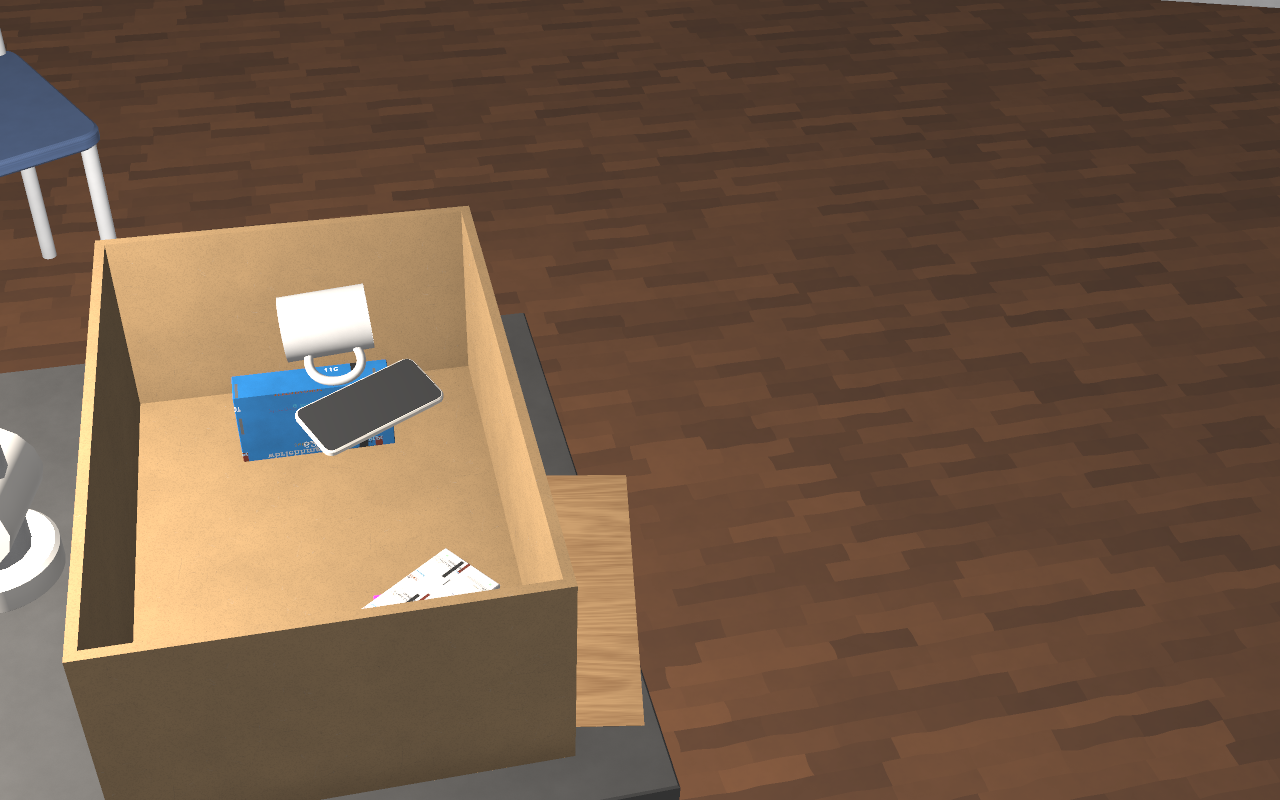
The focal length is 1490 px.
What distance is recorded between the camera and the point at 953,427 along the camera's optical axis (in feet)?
9.135

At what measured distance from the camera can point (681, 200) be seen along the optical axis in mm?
3386

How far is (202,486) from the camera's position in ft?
5.271

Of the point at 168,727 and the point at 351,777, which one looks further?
the point at 351,777

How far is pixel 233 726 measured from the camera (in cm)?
121.8

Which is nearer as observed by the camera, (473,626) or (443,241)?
(473,626)

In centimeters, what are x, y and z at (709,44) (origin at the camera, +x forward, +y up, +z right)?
(402.3, 96.3, 18.8)

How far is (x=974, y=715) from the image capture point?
2.250 meters

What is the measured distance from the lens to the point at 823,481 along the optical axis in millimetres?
2653

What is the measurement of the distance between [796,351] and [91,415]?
1794mm

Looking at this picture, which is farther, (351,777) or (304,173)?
(304,173)

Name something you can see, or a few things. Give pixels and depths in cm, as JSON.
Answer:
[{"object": "mug", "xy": [326, 328], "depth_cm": 158.3}]

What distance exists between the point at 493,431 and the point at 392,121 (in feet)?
7.193

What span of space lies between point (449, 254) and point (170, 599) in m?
0.488

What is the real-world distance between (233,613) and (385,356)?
40.1 cm

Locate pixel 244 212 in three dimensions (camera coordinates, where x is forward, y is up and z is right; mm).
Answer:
(3280, 414, -873)

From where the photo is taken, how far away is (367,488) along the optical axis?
161.3 centimetres

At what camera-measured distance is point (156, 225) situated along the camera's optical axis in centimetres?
322.6
